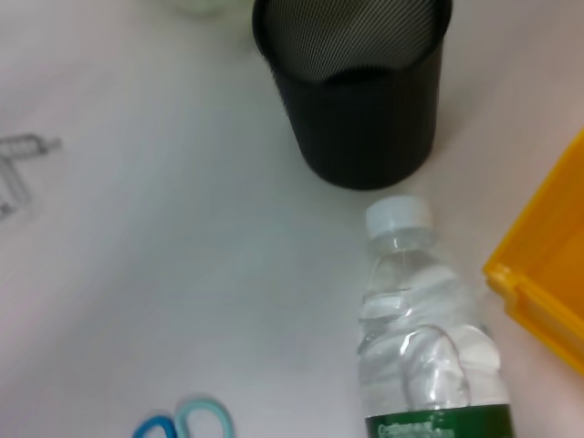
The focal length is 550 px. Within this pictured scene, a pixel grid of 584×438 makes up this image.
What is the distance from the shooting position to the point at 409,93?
0.778 ft

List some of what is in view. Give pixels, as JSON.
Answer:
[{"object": "bottle", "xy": [410, 319]}, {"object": "pen holder", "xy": [356, 82]}]

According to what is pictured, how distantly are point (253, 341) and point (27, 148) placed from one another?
0.650 feet

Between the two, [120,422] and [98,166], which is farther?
[98,166]

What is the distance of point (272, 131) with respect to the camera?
0.335m

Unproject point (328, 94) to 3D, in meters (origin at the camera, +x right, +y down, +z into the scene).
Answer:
(0.013, -0.052, 0.229)

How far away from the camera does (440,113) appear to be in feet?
1.043

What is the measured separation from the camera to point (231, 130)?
0.342 m

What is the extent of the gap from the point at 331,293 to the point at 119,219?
13.7 centimetres

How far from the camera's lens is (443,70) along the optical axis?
1.076 ft

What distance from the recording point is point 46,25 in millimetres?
405

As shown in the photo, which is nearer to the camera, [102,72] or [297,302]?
[297,302]

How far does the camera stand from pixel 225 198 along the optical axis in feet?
1.064

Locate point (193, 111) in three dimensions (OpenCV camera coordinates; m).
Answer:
(-0.066, -0.069, 0.352)

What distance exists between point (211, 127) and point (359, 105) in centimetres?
13.7

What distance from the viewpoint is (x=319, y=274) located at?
29.6 cm

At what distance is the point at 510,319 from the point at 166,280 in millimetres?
182

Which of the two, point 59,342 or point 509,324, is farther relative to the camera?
point 59,342
